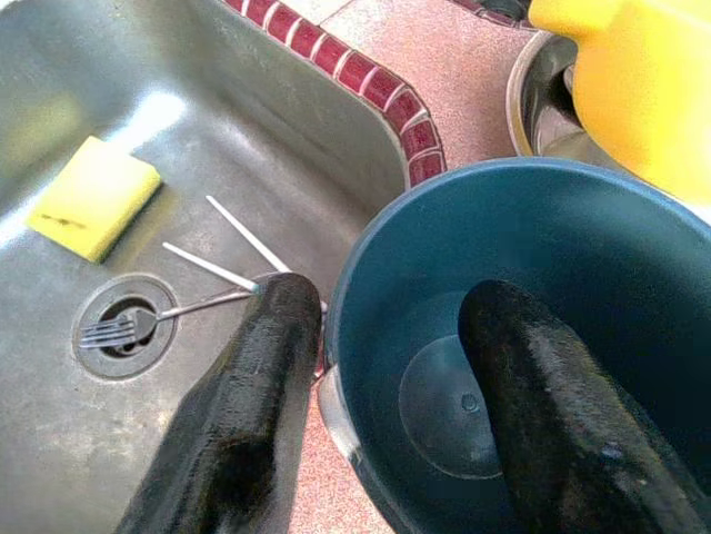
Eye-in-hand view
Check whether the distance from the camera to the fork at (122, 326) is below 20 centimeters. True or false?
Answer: false
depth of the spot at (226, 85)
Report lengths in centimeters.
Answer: The camera is 35.0 centimeters from the spot at (226, 85).
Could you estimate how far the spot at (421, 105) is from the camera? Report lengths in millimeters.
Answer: The spot at (421, 105) sits about 219 millimeters away.
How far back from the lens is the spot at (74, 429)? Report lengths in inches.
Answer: The camera is 13.1 inches from the spot at (74, 429).
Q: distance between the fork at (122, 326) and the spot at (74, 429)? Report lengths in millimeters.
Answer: Around 82 millimeters.
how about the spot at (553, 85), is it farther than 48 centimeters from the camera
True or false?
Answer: false
